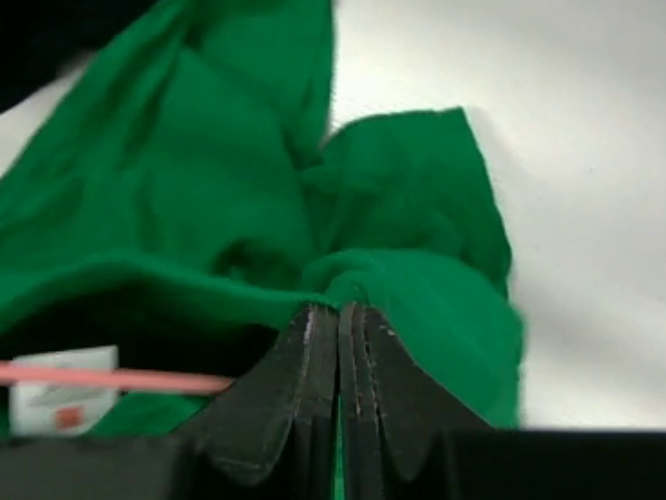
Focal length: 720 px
Give me the depth of pixel (328, 154). [millimetres]

439 millimeters from the camera.

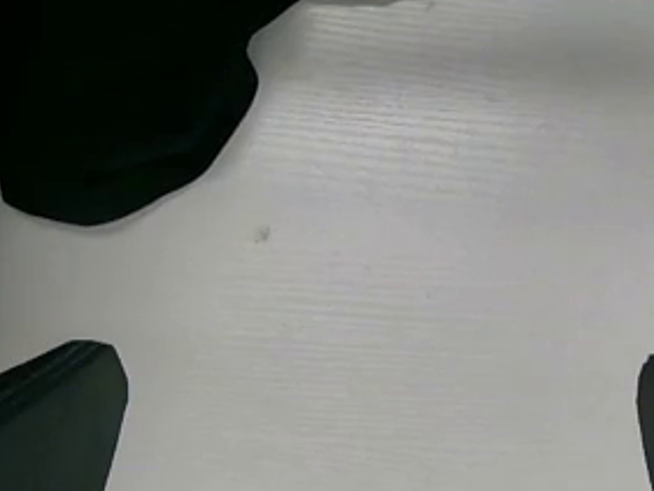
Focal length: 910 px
Give me the depth of pixel (101, 361). [millimetres]

146 millimeters from the camera.

